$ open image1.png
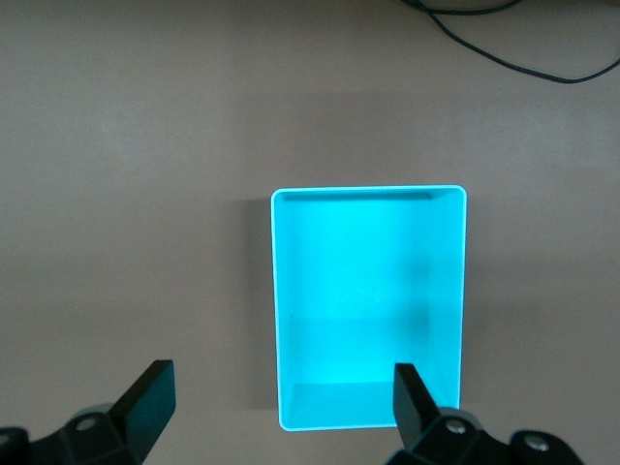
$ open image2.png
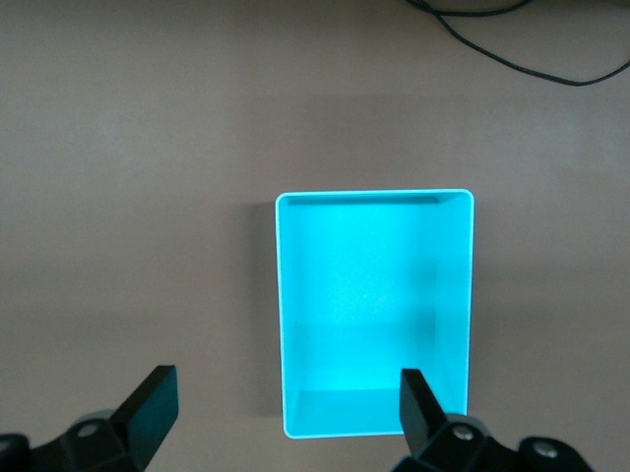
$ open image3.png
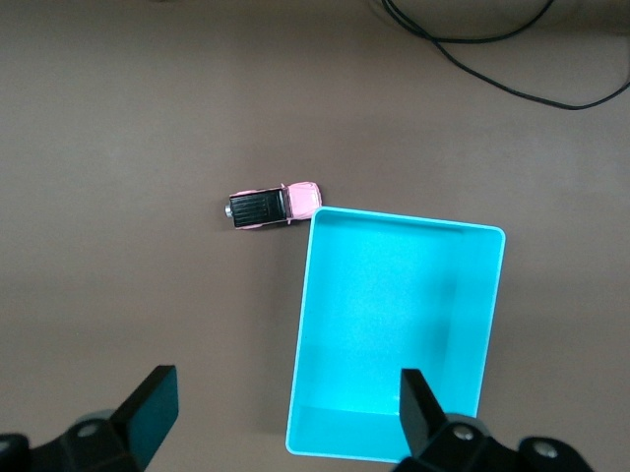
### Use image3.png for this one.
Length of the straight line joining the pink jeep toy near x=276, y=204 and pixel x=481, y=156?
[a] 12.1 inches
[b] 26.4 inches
[a]

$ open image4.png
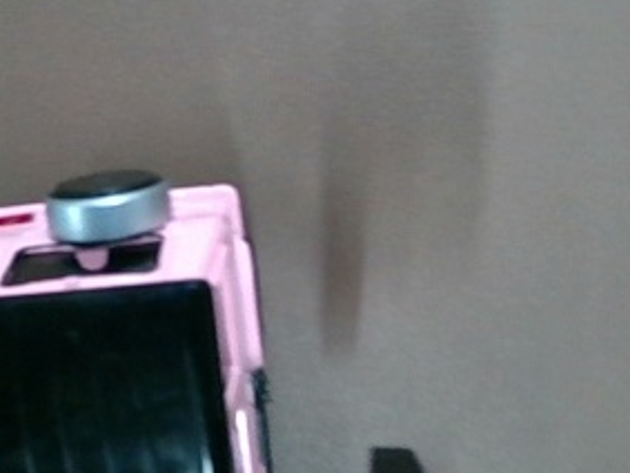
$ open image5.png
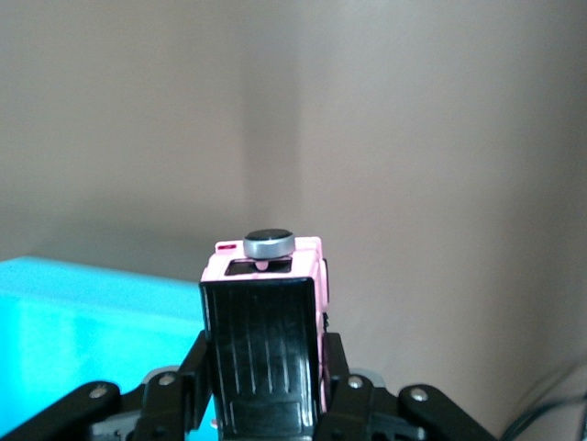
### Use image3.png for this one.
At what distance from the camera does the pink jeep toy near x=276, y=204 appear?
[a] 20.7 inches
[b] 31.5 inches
[a]

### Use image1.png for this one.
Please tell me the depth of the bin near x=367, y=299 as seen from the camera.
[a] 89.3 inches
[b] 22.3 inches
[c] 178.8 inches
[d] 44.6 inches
[b]

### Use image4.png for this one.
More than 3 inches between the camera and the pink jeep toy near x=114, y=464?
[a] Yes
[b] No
[a]

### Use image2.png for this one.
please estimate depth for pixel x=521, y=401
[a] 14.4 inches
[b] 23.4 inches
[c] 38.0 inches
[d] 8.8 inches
[b]

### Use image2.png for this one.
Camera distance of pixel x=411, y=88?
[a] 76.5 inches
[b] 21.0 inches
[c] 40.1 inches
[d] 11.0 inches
[b]

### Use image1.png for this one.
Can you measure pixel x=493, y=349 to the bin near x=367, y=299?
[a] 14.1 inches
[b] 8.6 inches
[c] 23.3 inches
[b]

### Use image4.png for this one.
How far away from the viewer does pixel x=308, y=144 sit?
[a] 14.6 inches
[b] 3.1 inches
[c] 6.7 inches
[c]

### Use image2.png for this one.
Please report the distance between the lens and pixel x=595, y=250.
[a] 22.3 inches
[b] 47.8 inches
[a]

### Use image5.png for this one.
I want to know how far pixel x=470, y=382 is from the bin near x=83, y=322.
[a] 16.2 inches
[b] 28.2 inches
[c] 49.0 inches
[a]

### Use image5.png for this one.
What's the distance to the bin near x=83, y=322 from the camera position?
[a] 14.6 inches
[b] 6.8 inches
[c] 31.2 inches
[a]

